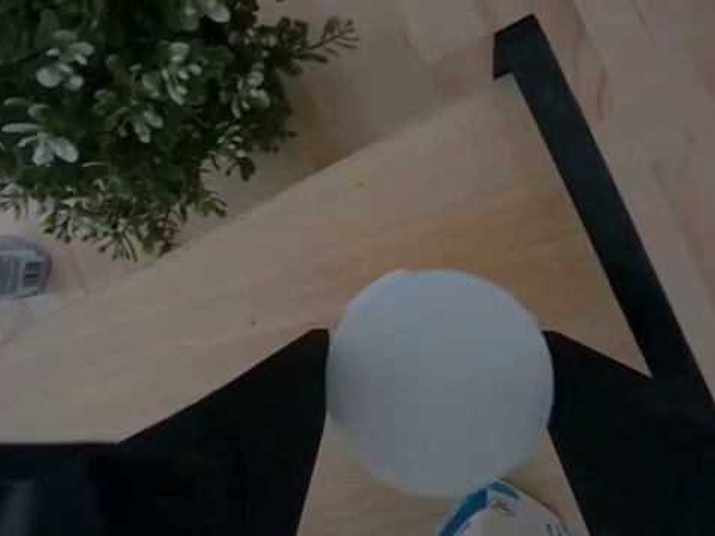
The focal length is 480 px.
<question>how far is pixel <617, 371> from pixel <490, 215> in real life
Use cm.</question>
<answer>9.0</answer>
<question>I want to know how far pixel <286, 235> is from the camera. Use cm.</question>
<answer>18.0</answer>
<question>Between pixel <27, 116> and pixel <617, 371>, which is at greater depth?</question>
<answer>pixel <27, 116></answer>
